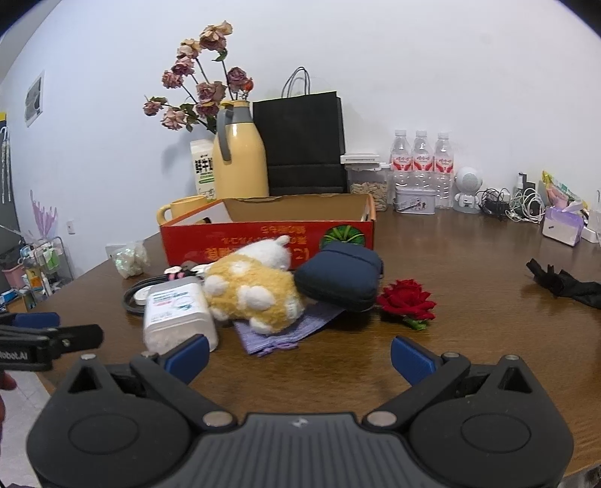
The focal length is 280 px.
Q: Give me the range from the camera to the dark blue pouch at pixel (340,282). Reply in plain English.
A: 224 mm or so.
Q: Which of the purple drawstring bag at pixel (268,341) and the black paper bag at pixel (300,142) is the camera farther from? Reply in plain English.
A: Farther: the black paper bag
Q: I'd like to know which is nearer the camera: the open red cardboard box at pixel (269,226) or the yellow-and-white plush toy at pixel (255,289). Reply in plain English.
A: The yellow-and-white plush toy is nearer.
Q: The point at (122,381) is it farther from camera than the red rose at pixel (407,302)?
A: No.
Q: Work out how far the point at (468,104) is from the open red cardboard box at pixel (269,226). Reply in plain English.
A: I get 733 mm.
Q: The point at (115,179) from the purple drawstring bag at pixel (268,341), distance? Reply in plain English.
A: About 1261 mm apart.
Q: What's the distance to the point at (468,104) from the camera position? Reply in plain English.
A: Looks like 606 mm.
